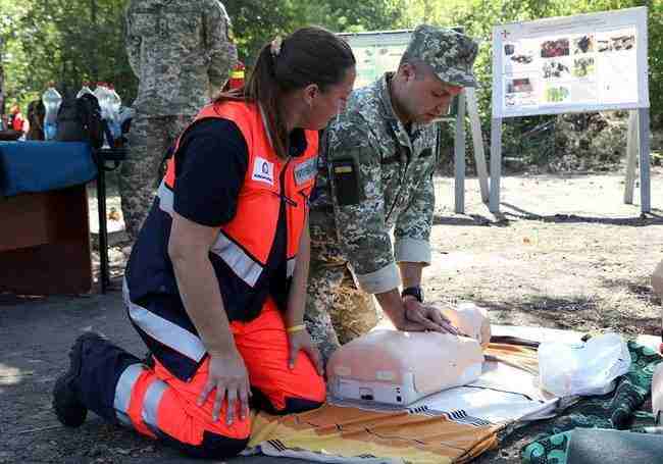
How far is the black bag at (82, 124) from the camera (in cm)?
491.8
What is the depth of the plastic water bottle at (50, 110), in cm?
548.4
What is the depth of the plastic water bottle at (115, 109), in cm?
558.6
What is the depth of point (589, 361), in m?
3.213
